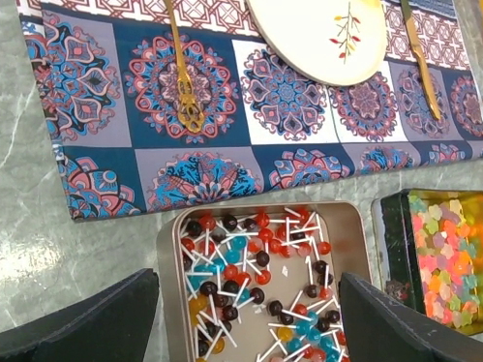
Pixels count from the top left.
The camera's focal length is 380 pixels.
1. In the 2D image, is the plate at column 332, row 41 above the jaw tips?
yes
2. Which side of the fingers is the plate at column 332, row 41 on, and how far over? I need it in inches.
right 3.3 inches
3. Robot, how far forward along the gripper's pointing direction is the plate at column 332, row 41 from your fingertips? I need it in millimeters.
387 millimeters
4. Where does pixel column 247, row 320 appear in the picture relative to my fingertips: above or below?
below
